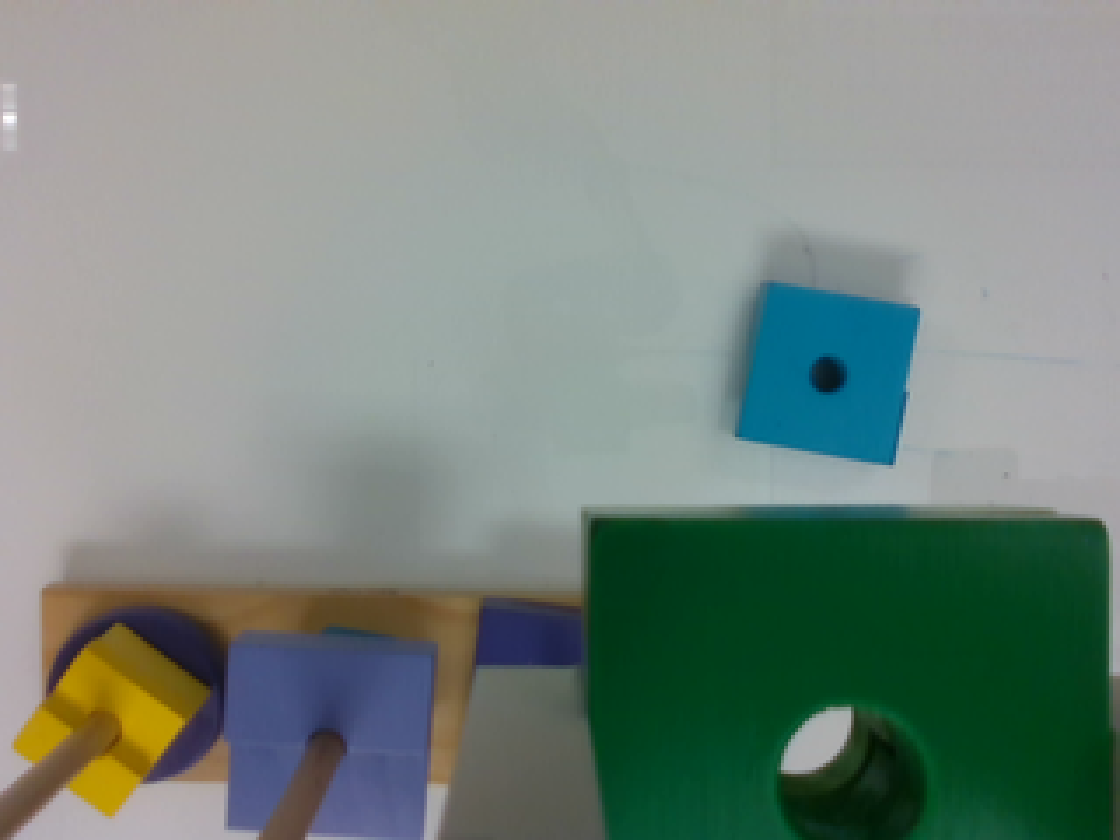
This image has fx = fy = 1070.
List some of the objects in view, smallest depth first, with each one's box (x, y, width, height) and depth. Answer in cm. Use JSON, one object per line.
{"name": "purple square block", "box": [224, 634, 214, 206], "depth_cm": 40.6}
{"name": "yellow block", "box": [14, 623, 196, 193], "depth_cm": 42.3}
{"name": "dark purple round disc", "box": [49, 606, 175, 178], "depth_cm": 45.3}
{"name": "purple square block", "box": [476, 598, 108, 67], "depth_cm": 46.7}
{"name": "wooden peg board", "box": [42, 584, 539, 200], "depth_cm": 47.9}
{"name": "blue cube", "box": [738, 284, 182, 182], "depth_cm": 48.1}

